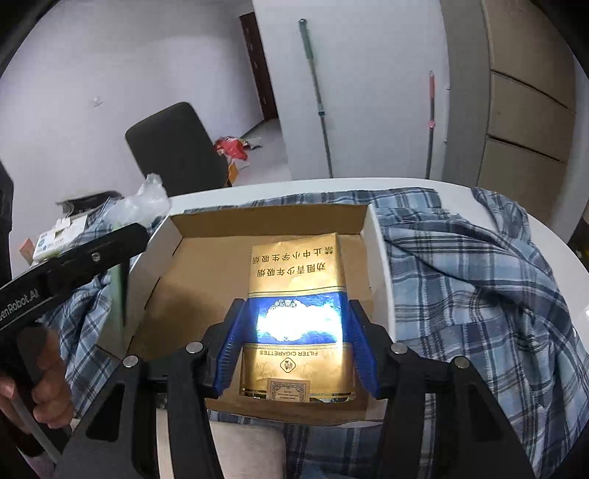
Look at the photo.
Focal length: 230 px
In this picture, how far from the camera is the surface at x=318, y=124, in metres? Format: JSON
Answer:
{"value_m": 1.105}
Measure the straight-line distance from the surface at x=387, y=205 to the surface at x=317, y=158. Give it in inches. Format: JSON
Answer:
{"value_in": 43.1}
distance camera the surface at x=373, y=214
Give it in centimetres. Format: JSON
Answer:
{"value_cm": 19.1}
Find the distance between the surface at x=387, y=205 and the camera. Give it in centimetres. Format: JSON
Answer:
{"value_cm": 26.7}
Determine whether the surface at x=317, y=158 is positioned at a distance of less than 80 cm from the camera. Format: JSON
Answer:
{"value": false}
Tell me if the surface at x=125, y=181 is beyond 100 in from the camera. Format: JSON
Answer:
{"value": false}
